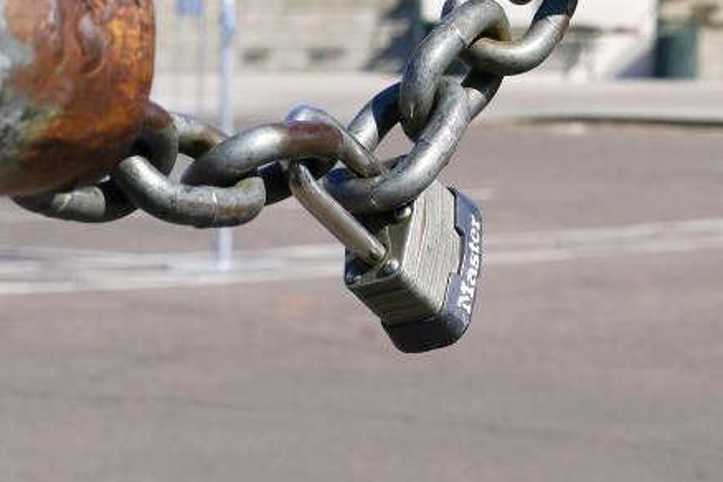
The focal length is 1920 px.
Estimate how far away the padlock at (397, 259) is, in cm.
132.6
